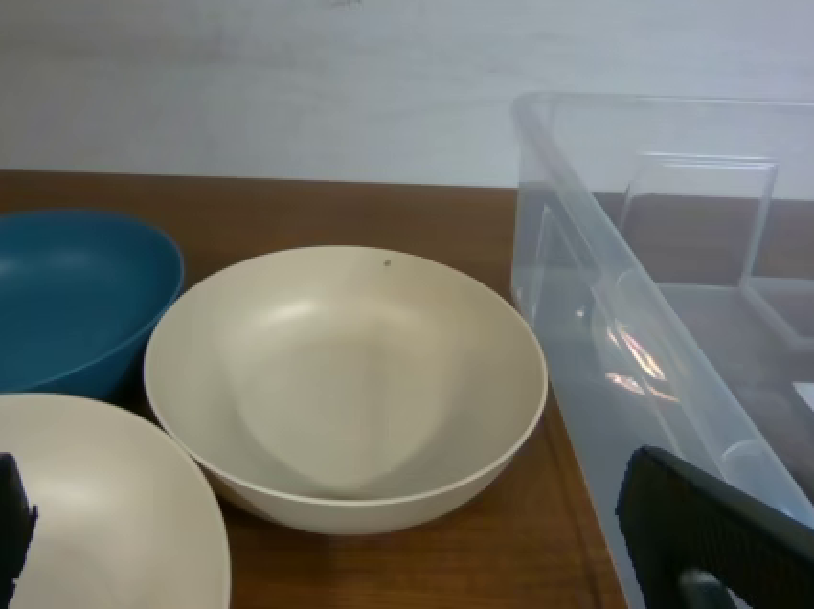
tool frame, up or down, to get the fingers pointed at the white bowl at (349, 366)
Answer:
down
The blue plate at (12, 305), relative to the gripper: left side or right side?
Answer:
left
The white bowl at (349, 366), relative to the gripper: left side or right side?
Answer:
right
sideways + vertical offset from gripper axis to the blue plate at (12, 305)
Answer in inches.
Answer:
8.7 left, 5.5 down
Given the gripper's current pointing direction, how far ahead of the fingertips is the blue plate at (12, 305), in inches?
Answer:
11.8
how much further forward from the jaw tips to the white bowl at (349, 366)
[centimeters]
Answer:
23.9
